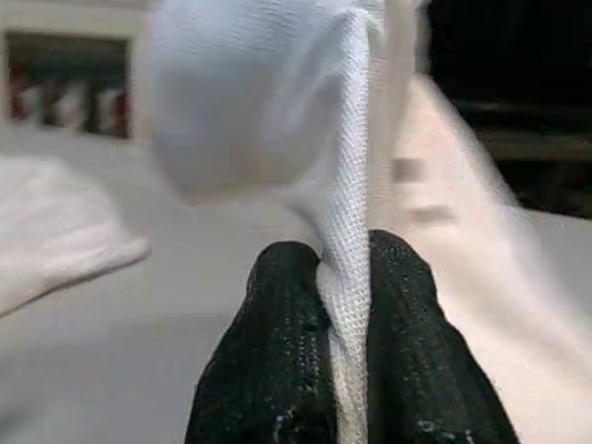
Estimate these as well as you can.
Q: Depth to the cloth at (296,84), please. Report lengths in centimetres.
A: 10.8 cm.
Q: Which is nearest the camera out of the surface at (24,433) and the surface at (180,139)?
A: The surface at (180,139).
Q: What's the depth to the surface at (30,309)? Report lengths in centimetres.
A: 34.0 cm.
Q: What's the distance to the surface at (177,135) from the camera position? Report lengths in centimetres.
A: 14.3 cm.
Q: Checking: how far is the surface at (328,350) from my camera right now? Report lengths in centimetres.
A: 6.7 cm.
